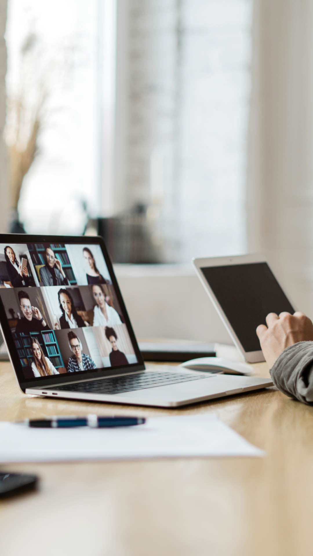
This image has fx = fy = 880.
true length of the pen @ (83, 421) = 0.14 m.
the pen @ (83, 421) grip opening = 0.01 m.
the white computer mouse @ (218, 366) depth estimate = 1.38 m.
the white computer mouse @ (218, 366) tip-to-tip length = 0.11 m.
